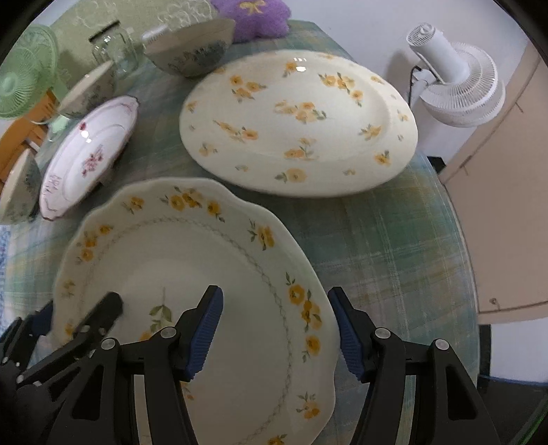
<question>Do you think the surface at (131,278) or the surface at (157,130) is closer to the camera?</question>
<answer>The surface at (131,278).</answer>
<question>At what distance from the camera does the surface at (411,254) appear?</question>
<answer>~5.3 inches.</answer>
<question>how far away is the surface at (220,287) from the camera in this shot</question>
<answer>~4.2 inches.</answer>
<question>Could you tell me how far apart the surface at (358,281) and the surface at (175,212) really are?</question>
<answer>~5.0 inches.</answer>
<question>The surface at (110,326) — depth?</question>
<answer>~3.8 inches.</answer>
